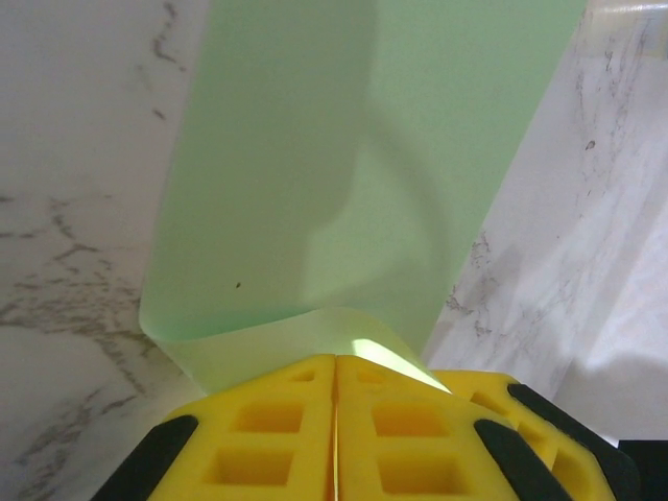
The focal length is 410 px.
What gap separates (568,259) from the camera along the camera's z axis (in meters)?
0.271

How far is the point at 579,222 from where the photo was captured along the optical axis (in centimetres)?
25.3

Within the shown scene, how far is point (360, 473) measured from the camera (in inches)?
2.03

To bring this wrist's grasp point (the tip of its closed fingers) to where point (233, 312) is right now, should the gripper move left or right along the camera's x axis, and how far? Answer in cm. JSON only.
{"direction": "left", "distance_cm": 1.8}

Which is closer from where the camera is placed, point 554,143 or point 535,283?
point 554,143

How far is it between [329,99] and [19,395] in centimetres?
6.1

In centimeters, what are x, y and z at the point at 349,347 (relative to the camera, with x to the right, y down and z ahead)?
(0.4, 2.4, 10.0)

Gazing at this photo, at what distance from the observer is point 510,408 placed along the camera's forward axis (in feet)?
0.356

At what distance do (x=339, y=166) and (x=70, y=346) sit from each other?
0.168 ft

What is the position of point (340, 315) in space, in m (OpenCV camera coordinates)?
(0.002, 0.016, 0.095)

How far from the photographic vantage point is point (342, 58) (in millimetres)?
68

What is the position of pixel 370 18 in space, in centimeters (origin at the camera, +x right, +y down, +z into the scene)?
(0.6, -3.9, 6.9)

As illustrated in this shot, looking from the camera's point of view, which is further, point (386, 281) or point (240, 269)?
point (386, 281)

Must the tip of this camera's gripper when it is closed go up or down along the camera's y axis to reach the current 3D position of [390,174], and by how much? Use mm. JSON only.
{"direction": "up", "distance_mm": 46}

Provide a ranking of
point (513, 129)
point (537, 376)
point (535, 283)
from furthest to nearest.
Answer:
1. point (537, 376)
2. point (535, 283)
3. point (513, 129)

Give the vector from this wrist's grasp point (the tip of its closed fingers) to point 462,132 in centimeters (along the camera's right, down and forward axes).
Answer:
(3.3, -6.0, 1.0)

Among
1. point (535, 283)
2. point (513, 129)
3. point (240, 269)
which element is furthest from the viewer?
point (535, 283)

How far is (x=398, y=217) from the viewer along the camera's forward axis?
9.8 cm

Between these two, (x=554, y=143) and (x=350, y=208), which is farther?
(x=554, y=143)

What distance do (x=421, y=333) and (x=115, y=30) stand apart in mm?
117

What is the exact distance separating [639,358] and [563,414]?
1.899ft

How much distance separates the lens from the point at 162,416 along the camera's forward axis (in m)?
0.068

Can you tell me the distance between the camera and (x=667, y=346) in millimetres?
537

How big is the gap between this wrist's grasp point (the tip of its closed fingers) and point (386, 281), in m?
0.027

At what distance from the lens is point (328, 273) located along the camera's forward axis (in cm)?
8.6

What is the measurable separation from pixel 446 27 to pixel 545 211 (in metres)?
0.130

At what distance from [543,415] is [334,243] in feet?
0.253
